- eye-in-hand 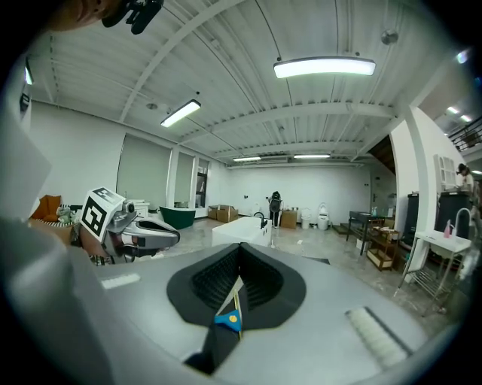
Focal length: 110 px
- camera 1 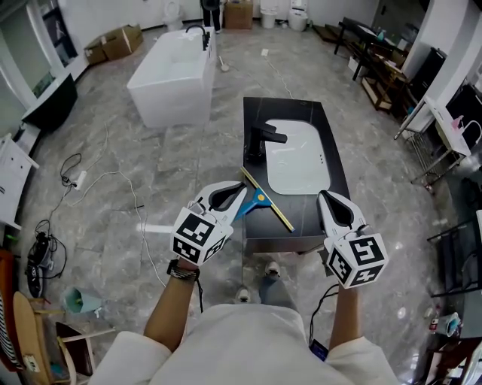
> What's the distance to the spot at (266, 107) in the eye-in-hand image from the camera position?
Maybe 202 centimeters.
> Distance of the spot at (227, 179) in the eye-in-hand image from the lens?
Somewhere near 628 centimeters.
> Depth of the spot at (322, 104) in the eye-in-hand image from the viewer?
Close to 157 centimeters.
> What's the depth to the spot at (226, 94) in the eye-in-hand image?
I'd say 171 centimeters.
